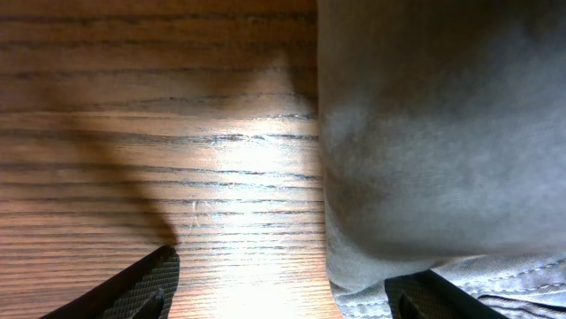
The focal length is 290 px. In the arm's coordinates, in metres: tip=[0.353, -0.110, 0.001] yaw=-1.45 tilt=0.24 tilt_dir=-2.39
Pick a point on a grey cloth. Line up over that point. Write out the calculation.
Grey cloth: at (442, 133)
Where the gripper would land: (277, 237)
Gap right in the picture ≈ 0.034 m
Gap up in the picture ≈ 0.051 m
Picture right, in the arm's axes = (cos(yaw), sin(yaw)) = (cos(-1.45), sin(-1.45)) = (0.121, -0.993)
Picture up, in the arm's axes = (-sin(yaw), cos(yaw)) = (0.993, 0.121)
Move = gap right × picture right + gap up × picture up = 0.034 × (0.121, -0.993) + 0.051 × (0.993, 0.121) = (0.055, -0.028) m
Target = tip + move = (0.353, -0.110) + (0.055, -0.028) = (0.408, -0.138) m
Distance to move = √(0.055² + (-0.028)²) = 0.062 m
Lined up already (within 0.02 m)? 0.062 ≥ 0.02, so no
